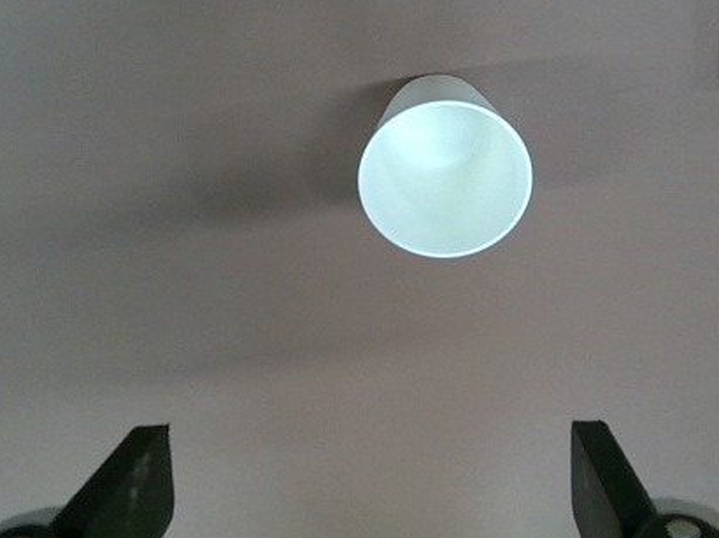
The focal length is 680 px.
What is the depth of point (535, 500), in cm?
49.1
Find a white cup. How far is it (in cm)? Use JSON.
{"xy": [444, 174], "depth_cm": 37.4}
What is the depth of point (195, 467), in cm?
47.2
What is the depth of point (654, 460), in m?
0.478
